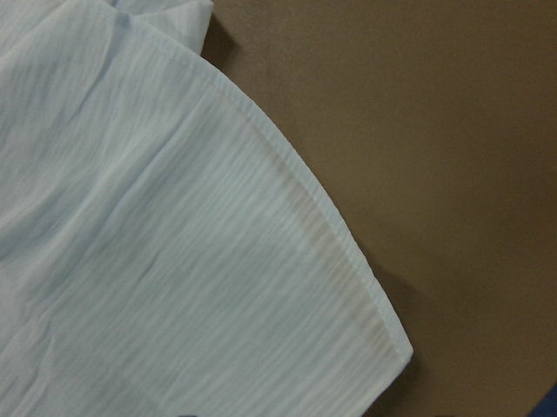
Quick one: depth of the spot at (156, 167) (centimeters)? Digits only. 20.4
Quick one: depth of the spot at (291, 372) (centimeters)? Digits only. 18.0
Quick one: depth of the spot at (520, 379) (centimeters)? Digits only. 16.3
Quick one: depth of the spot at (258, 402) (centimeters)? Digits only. 18.1
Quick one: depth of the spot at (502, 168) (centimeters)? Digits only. 17.4
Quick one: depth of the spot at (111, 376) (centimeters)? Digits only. 19.8
